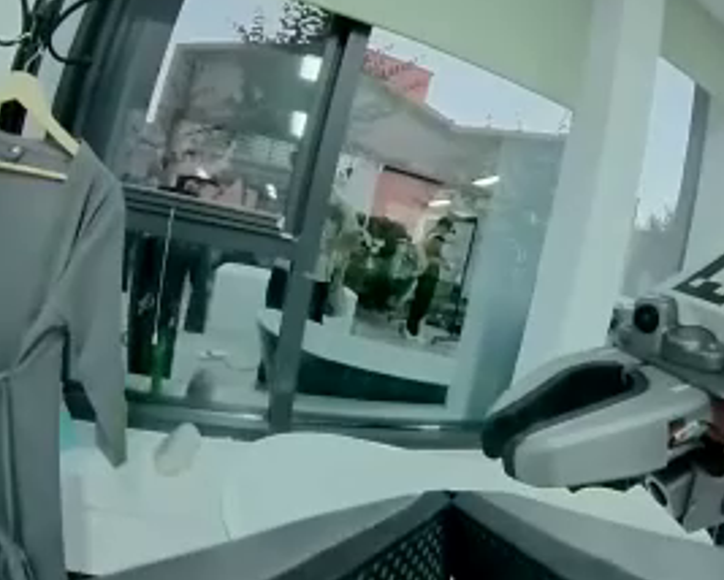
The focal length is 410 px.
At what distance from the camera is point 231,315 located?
124.2 centimetres

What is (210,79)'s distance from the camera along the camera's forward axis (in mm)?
1131

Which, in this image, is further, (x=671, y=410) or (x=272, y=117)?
(x=272, y=117)

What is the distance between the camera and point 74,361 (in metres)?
0.711

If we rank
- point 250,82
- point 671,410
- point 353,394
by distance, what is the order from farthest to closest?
point 353,394
point 250,82
point 671,410

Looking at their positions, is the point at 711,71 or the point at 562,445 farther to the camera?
the point at 711,71

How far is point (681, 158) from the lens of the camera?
1444 millimetres

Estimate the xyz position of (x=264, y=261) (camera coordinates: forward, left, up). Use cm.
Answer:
(122.0, 28.8, 8.3)

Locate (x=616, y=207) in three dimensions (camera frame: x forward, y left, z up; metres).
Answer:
(1.127, -0.801, 0.274)

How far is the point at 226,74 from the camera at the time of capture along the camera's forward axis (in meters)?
1.133

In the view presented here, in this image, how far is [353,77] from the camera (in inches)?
44.54

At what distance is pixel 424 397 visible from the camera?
1472 mm

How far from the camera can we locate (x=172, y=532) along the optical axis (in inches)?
32.55

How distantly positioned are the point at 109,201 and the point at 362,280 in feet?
2.558

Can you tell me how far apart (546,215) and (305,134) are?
89.2 centimetres

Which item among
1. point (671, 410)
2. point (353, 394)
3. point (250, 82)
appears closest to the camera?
point (671, 410)

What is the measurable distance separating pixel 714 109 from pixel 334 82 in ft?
5.842

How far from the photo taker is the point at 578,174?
1.167 metres

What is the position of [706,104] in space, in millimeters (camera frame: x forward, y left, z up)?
(1423, -1593, 924)

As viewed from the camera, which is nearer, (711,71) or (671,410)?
(671,410)

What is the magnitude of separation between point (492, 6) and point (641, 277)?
49.16 inches

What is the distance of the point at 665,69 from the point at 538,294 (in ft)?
4.006

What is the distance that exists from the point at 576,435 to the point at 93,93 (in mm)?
1403
